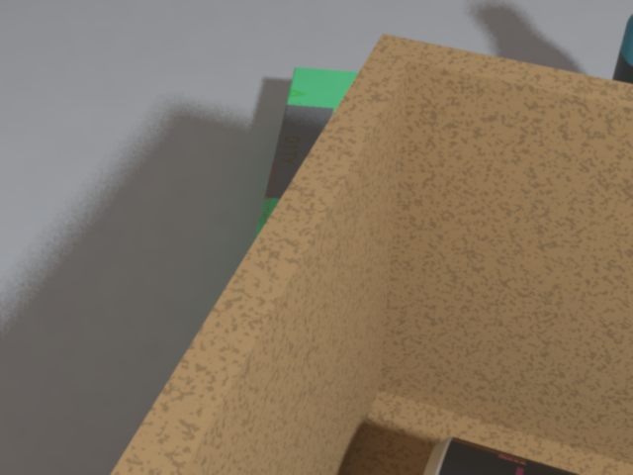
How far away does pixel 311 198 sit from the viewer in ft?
0.905

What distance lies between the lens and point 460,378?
1.370ft

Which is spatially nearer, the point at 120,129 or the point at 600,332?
the point at 600,332

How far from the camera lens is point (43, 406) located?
434 millimetres

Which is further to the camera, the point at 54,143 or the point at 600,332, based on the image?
the point at 54,143

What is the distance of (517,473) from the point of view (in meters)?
0.333

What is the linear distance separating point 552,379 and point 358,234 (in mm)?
128

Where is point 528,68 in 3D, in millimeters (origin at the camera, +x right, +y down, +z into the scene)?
(69, -55, 328)

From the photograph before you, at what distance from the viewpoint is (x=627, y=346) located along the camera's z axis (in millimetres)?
375

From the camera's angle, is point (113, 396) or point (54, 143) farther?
point (54, 143)

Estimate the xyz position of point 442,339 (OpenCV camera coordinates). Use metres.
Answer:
(0.051, 0.041, 0.407)

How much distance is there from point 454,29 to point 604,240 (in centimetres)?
36.2

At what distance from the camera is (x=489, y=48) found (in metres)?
0.662

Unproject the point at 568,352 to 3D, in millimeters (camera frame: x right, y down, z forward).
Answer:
(97, 44, 387)

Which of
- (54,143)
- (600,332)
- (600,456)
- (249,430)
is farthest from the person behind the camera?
(54,143)

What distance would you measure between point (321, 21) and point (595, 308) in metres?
0.374

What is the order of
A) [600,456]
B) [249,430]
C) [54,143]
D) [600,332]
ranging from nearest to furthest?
[249,430] < [600,332] < [600,456] < [54,143]

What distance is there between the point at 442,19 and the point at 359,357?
0.377m

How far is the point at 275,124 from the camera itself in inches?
23.38

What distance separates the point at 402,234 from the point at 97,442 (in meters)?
0.157

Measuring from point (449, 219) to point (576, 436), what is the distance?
0.118 metres

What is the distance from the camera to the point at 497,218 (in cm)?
35.8

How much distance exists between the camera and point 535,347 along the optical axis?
0.392 metres
